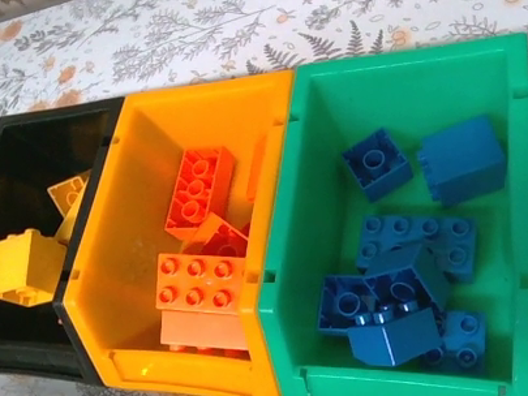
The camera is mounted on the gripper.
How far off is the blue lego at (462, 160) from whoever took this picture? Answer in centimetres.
about 27.4 centimetres
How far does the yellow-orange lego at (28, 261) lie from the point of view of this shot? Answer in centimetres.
about 32.6 centimetres
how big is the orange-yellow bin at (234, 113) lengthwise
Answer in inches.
about 7.2 inches
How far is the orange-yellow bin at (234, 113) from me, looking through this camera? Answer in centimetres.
about 31.7 centimetres
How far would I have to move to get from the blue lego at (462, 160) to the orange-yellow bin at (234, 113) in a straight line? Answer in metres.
about 0.141 metres
